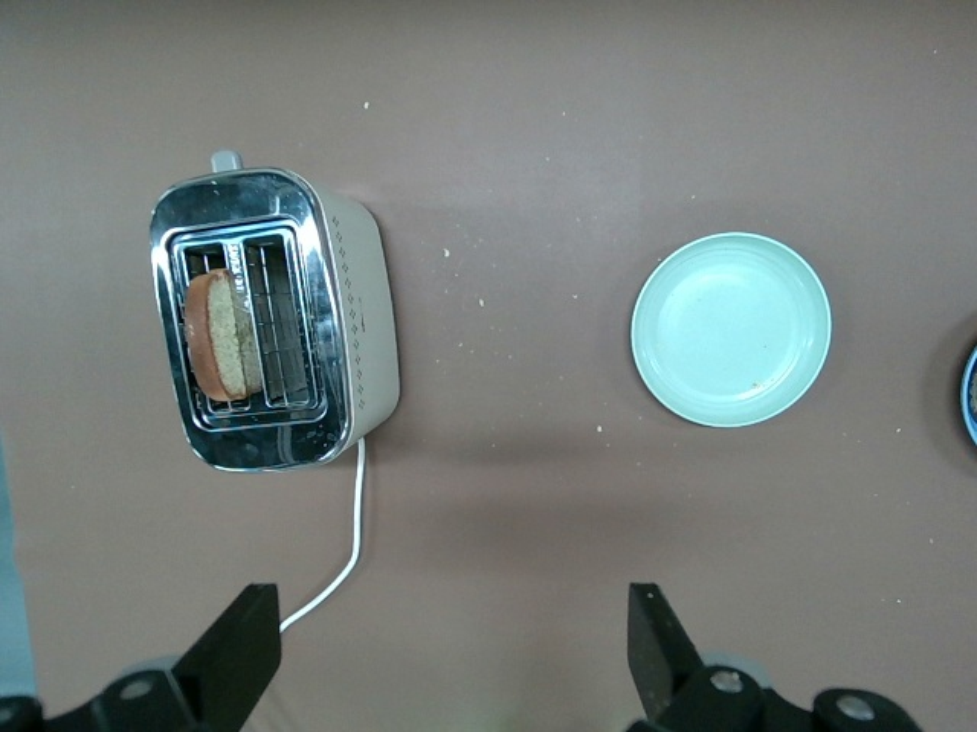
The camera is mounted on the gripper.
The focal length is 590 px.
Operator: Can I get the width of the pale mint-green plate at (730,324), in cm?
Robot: approximately 19.9 centimeters
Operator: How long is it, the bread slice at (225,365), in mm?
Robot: approximately 99 millimeters
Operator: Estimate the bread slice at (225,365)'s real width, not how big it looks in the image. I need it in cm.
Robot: approximately 5.1 centimeters
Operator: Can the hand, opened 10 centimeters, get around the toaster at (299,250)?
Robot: no
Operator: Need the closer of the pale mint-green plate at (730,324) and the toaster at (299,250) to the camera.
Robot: the toaster
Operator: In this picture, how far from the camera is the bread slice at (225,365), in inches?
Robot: approximately 17.7 inches
